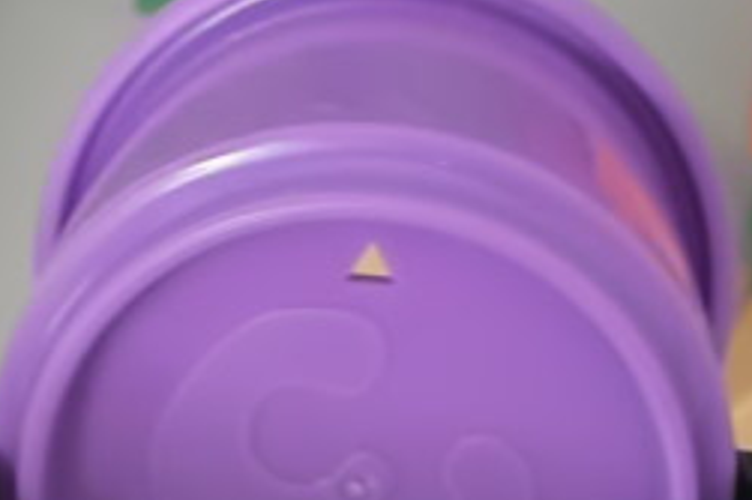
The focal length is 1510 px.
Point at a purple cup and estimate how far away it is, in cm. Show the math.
Position in the image: (361, 432)
Edges: (0, 377), (719, 365)
Apparent span = √((719 - 0)² + (377 - 365)²) = 719 px
Actual span ≈ 5.0 cm
Depth = focal length × actual span / apparent span = 1510 × 5.0 / 719 = 10.5 cm
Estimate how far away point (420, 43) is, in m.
0.120
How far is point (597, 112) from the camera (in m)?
0.124
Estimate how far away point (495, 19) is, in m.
0.129
